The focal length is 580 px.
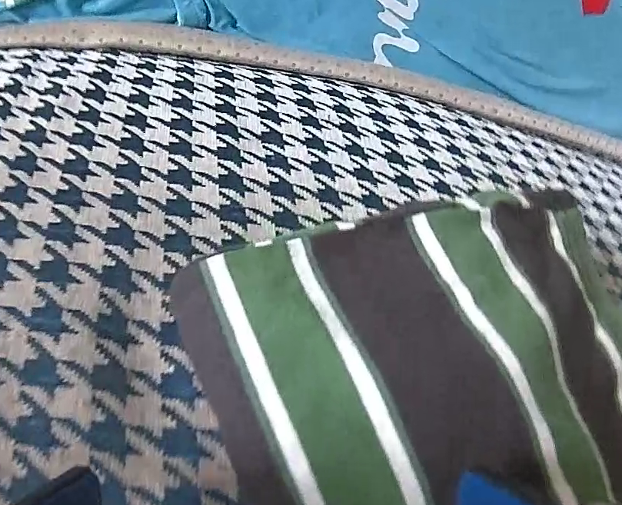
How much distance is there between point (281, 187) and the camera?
0.286m

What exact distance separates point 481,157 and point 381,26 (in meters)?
0.125

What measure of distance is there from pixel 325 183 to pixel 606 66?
1.072 feet

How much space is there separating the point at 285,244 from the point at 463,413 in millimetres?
79

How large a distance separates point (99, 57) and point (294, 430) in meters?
0.278

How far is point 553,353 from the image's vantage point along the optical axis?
181mm

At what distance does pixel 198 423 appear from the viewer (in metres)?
0.185

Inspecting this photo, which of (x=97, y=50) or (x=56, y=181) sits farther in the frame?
(x=97, y=50)

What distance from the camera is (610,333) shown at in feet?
0.693

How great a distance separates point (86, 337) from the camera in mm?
196

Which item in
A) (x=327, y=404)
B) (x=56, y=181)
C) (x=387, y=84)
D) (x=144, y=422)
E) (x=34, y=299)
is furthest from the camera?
(x=387, y=84)

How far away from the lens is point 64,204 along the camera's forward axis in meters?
0.237

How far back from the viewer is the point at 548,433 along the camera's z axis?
0.531ft

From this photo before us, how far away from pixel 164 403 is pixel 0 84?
0.726ft

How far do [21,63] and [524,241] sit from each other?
29.5cm

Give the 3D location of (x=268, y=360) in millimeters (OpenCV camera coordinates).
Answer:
(-12, 32, 166)

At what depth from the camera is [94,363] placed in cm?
18.9

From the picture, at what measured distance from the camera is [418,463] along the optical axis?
0.151 m

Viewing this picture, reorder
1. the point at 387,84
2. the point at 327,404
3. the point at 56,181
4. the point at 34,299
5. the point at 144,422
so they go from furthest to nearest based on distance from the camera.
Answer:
the point at 387,84 → the point at 56,181 → the point at 34,299 → the point at 144,422 → the point at 327,404

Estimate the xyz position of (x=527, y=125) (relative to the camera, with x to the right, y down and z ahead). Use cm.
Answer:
(17.3, -10.6, 43.2)

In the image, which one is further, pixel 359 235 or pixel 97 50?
pixel 97 50

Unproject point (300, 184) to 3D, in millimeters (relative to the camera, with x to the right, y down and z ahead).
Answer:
(-5, -35, 292)
